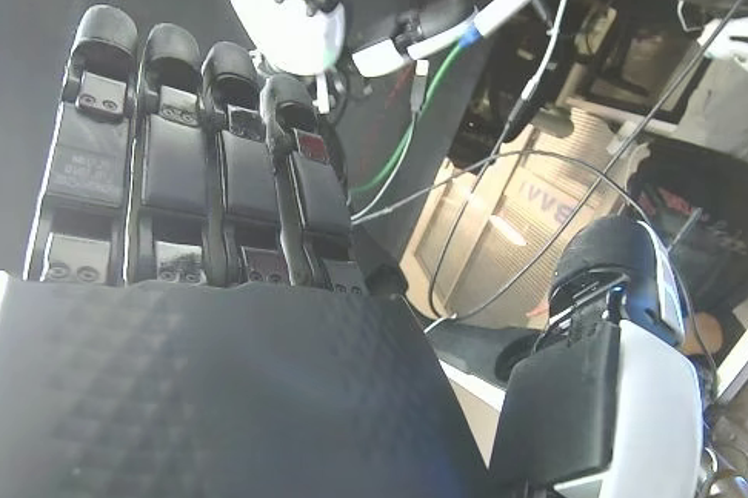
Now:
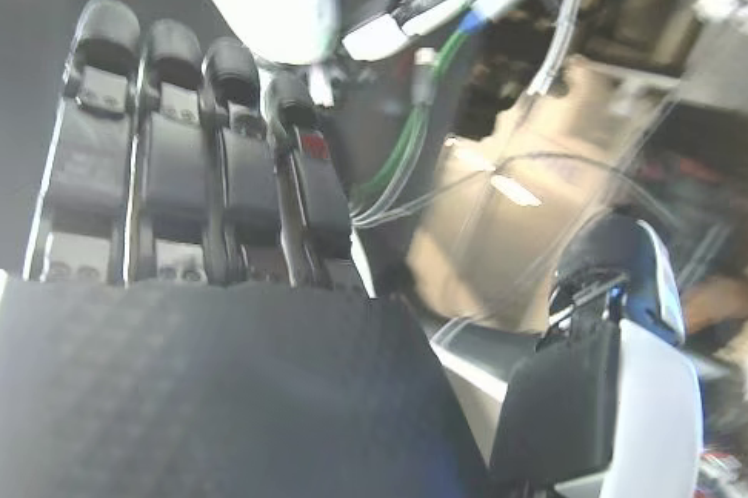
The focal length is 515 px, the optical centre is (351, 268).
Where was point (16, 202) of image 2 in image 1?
[19, 164]
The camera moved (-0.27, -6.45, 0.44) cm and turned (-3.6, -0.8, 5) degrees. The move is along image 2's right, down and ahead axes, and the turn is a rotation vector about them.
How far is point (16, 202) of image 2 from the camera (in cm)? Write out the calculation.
Match in image 1: (19, 164)
Lens distortion: small
With the camera's turn undone = (19, 164) rotated by (3.6, 0.8, -5) degrees = (16, 160)
Shift in y = 160 - 202 = -42 px
Pixels from centre = 160 - 268 = -108 px
Depth = (focal length * move down - pixels from centre * move ahead) / shift = (515 * (-6.45) - (-108) * 0.44) / (-42) = (-3321.75 - (-47.52)) / (-42) = -3274.23 / (-42) = 78.0 cm
